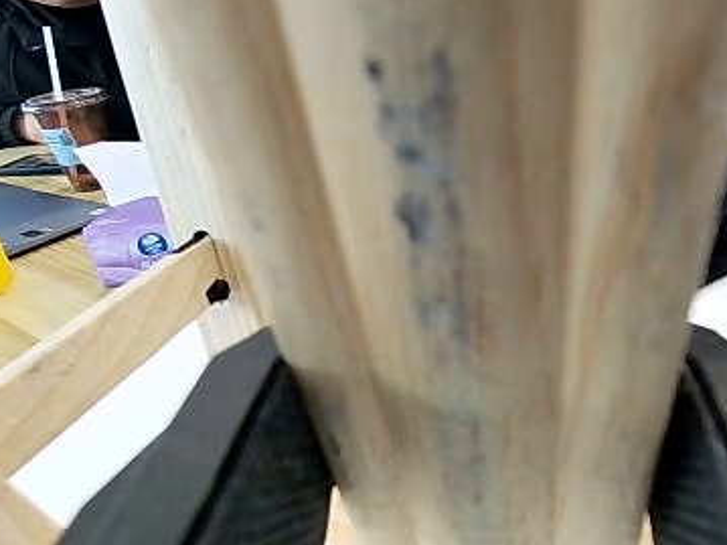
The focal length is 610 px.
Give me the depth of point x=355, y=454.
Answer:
80 mm.
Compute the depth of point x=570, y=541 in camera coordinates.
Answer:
77 mm.
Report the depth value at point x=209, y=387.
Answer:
75 mm.
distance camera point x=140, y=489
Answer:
64 mm.
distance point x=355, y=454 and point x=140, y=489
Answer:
26 mm.
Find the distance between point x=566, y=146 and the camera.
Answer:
54 mm.
